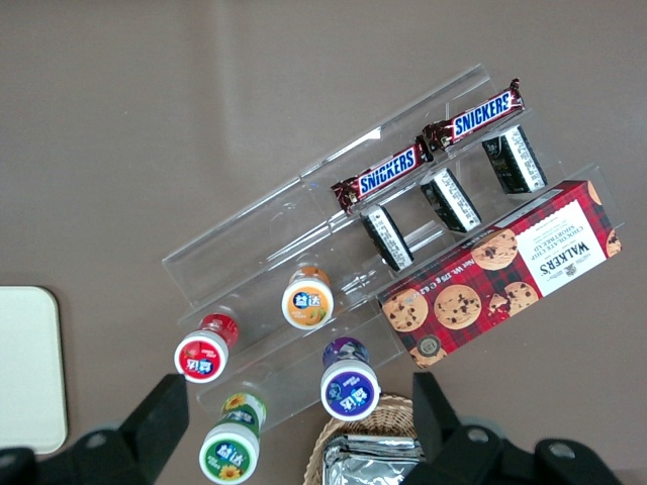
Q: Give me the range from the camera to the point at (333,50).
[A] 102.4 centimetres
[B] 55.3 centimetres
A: [B]
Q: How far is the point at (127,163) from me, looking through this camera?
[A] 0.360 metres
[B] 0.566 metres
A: [B]
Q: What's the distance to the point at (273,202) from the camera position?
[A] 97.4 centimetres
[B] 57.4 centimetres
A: [B]
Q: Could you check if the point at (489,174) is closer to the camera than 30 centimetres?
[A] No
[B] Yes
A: [A]
